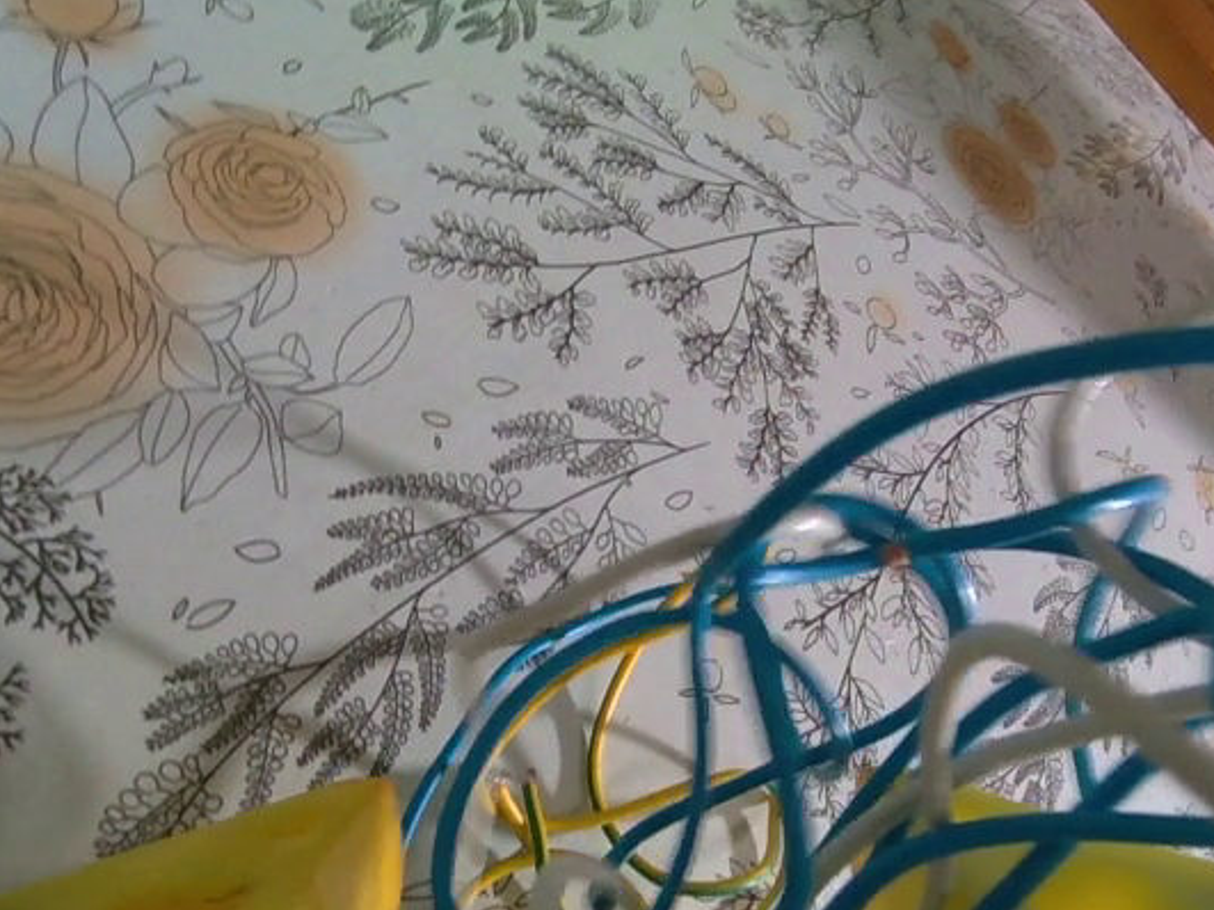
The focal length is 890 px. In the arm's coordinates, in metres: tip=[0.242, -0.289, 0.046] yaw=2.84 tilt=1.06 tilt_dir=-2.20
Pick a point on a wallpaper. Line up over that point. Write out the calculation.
Wallpaper: pixel (334, 296)
Where the gripper would land: (514, 855)
Gap right in the image ≈ -0.035 m
Gap up in the image ≈ 0.079 m
Image right, in the arm's axes = (cos(yaw), sin(yaw)) = (cos(2.84), sin(2.84)) = (-0.955, 0.297)
Image up, in the arm's axes = (-sin(yaw), cos(yaw)) = (-0.297, -0.955)
Move = gap right × image right + gap up × image up = -0.035 × (-0.955, 0.297) + 0.079 × (-0.297, -0.955) = (0.010, -0.086) m
Goal = tip + move = (0.242, -0.289) + (0.010, -0.086) = (0.252, -0.375) m
Distance to move = √(0.010² + (-0.086)²) = 0.087 m
Lined up before moving (within 0.02 m)? 0.087 ≥ 0.02, so no
